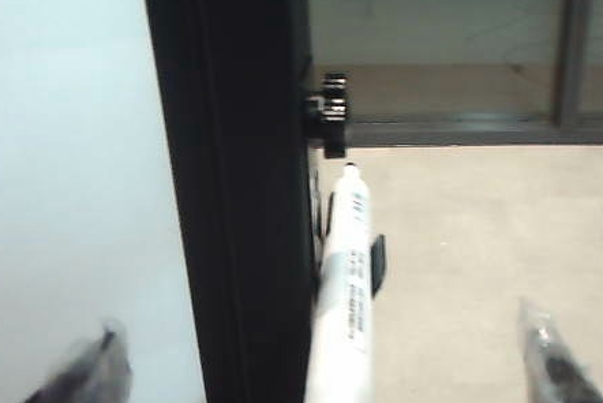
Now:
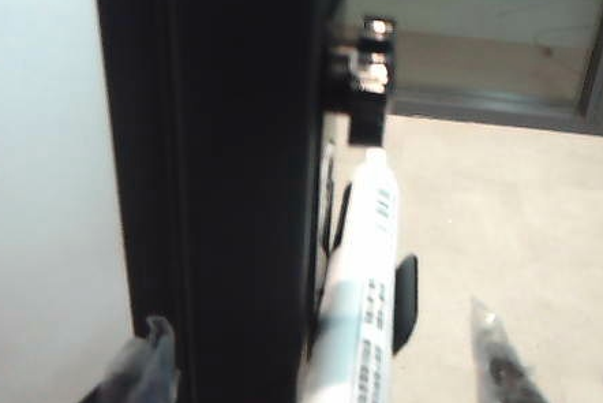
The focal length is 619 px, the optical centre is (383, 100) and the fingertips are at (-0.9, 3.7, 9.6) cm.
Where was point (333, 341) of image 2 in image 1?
[330, 288]
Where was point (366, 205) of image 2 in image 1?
[345, 205]
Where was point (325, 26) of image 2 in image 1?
[300, 84]
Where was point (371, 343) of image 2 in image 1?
[355, 286]
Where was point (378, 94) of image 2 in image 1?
[341, 122]
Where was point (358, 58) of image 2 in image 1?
[323, 102]
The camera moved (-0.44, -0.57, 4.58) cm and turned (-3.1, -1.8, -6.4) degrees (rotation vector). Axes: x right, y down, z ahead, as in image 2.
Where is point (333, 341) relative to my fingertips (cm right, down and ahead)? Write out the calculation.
Same point in image 1: (330, 288)
Lens distortion: small
Without the rotation = (330, 288) rotated by (3.1, 1.8, 6.4) degrees = (332, 246)
Parallax in y = 246 - 341 = -95 px
Pixels from centre = 246 - 100 = 146 px
Depth = (focal length * move down - pixels from centre * move ahead) / parallax = (619 * (-0.57) - 146 * 4.58) / (-95) = (-352.83 - 668.68) / (-95) = -1021.51 / (-95) = 10.8 cm
Right of the camera = (x - centre x) * depth / focal length = (333 - 383) * 10.8 / 619 = -0.9 cm
Down from the camera = (y - centre y) * depth / focal length = (341 - 100) * 10.8 / 619 = 4.2 cm
Offset = (right, down, depth) - fingertips = (-0.9, 4.2, 10.8) - (-0.9, 3.7, 9.6) = (0.0, 0.5, 1.2) cm
Between the fingers? maybe
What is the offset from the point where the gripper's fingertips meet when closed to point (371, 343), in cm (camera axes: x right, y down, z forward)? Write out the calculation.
Same point in image 1: (355, 286)
Lens distortion: small
Without the rotation = (355, 286) rotated by (3.1, 1.8, 6.4) degrees = (356, 247)
Parallax in y = 247 - 343 = -96 px
Pixels from centre = 247 - 100 = 147 px
Depth = (focal length * move down - pixels from centre * move ahead) / parallax = (619 * (-0.57) - 147 * 4.58) / (-96) = (-352.83 - 673.26) / (-96) = -1026.09 / (-96) = 10.7 cm
Right of the camera = (x - centre x) * depth / focal length = (371 - 383) * 10.7 / 619 = -0.2 cm
Down from the camera = (y - centre y) * depth / focal length = (343 - 100) * 10.7 / 619 = 4.2 cm
Offset = (right, down, depth) - fingertips = (-0.2, 4.2, 10.7) - (-0.9, 3.7, 9.6) = (0.7, 0.5, 1.1) cm
Between the fingers? maybe
